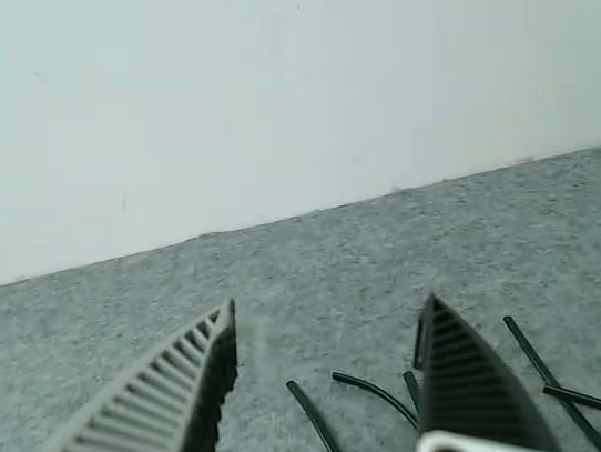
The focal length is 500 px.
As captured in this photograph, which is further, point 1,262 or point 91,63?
point 1,262

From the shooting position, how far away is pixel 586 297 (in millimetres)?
298

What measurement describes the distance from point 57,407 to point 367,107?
0.320 m

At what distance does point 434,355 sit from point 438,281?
24.9cm

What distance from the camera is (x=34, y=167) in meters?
0.438

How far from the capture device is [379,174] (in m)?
0.445

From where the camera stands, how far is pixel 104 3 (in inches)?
14.58

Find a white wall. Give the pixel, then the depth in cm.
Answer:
[268, 92], 40.6 cm

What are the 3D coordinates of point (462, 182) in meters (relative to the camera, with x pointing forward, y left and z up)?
(0.437, -0.141, 0.037)

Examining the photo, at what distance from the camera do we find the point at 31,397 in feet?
1.150

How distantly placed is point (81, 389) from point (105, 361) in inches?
1.01

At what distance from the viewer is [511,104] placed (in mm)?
415

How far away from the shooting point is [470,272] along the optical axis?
34.1 cm

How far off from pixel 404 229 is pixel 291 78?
151 millimetres

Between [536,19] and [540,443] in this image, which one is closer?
[540,443]

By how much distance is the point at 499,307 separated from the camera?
1.013 ft

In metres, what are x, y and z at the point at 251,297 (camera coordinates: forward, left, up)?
(0.382, 0.038, -0.054)

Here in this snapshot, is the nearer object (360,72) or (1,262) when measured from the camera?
(360,72)
